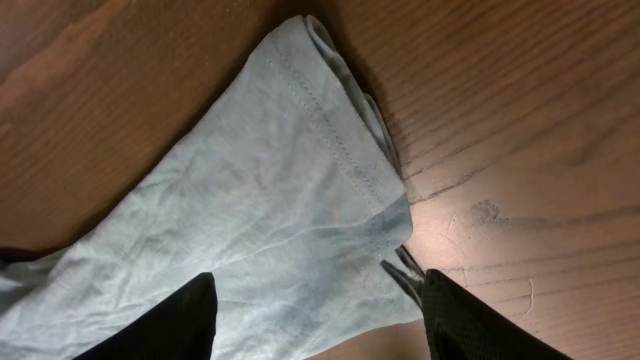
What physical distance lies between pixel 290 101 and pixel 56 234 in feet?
0.742

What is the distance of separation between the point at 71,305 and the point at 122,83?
0.228 m

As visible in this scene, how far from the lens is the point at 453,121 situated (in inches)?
6.52

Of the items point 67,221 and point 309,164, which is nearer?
point 309,164

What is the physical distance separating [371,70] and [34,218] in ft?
0.896

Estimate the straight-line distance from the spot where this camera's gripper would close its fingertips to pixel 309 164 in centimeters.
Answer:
10.0

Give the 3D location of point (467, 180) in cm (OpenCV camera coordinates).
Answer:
(8.3, 0.1, 17.9)

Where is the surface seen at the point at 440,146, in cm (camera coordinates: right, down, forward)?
(6.6, -1.7, 17.3)

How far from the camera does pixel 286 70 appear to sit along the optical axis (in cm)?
15.4

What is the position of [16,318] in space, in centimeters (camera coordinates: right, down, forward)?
(-29.2, 13.6, 31.3)

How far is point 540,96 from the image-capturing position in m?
0.154

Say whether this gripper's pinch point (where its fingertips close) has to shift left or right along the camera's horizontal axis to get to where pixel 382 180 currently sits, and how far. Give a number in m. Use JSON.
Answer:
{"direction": "right", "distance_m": 0.037}

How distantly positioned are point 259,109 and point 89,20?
0.103 m

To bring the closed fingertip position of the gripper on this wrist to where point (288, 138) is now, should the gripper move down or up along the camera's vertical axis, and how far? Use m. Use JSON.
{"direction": "up", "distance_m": 0.057}

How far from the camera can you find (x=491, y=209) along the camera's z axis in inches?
7.27

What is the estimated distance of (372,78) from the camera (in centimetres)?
16.2

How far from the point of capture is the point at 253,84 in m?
0.160

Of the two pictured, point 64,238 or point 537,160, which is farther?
point 64,238

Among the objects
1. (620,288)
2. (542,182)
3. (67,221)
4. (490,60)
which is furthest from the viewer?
(67,221)

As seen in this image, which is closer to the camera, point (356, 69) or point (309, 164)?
point (356, 69)

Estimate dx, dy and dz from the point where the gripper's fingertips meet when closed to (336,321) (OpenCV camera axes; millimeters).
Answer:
(15, 75, 153)

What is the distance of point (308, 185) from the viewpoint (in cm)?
19.5

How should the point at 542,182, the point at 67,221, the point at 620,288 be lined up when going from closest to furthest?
the point at 542,182 < the point at 620,288 < the point at 67,221

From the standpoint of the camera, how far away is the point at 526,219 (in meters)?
0.184

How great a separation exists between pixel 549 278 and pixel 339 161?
15.2cm

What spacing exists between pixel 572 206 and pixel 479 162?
0.191 feet

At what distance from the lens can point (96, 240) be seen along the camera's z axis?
246 mm
